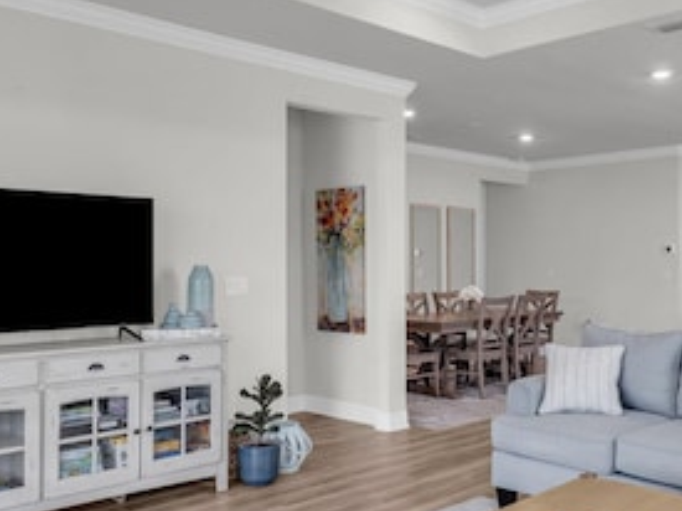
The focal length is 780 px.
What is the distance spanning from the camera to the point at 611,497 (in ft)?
8.82

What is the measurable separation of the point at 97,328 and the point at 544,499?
2.77m

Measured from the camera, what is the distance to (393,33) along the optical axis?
14.9ft

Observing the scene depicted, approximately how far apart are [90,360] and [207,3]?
1.90m

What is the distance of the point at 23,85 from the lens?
4.33 meters

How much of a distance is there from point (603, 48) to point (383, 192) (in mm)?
2007

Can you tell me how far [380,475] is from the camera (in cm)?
470

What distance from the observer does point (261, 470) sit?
4631mm

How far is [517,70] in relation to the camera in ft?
17.2

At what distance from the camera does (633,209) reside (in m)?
9.05

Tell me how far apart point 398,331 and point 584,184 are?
476 cm

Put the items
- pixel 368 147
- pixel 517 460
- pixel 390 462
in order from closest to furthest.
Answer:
pixel 517 460, pixel 390 462, pixel 368 147

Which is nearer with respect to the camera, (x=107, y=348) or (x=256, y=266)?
(x=107, y=348)

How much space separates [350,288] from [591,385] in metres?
2.64

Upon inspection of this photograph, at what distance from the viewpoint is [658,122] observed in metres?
7.18

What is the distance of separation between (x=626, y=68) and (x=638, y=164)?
4252mm

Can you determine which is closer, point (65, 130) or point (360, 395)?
point (65, 130)

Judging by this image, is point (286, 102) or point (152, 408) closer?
point (152, 408)

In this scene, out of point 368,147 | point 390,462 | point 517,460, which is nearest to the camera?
point 517,460

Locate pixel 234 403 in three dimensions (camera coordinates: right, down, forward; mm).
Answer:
(-634, 931, 5099)

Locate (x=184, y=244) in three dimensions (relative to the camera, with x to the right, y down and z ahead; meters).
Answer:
(-0.89, -0.07, 4.89)

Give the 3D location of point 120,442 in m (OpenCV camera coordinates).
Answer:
(-1.09, 0.96, 4.24)

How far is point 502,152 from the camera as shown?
9.52 meters
